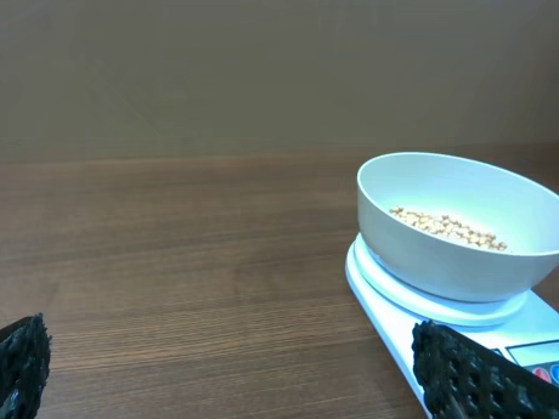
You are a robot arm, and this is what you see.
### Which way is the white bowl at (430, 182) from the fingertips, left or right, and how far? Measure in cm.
right: 19.0 centimeters

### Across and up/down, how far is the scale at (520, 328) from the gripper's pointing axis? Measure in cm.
right: 21.6 centimeters; down: 14.9 centimeters

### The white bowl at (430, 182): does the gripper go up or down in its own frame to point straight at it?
down

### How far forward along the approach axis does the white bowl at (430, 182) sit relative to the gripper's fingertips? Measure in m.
0.294 meters

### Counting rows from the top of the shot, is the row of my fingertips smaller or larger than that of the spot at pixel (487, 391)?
smaller

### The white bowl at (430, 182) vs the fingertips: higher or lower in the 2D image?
higher

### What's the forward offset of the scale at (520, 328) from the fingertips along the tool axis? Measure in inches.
6.2 inches

